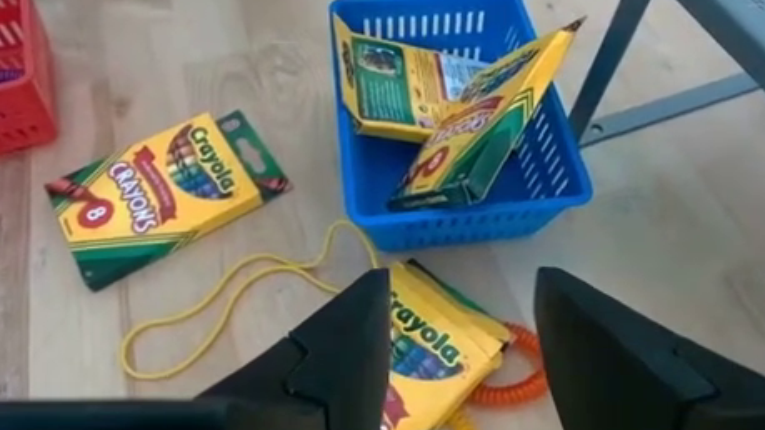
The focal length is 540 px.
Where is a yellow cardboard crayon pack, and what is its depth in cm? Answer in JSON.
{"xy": [152, 195], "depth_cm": 29.3}
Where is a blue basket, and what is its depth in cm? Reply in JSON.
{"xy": [464, 22], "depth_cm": 33.2}
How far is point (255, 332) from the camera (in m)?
0.268
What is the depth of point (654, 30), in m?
0.396
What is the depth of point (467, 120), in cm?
26.0
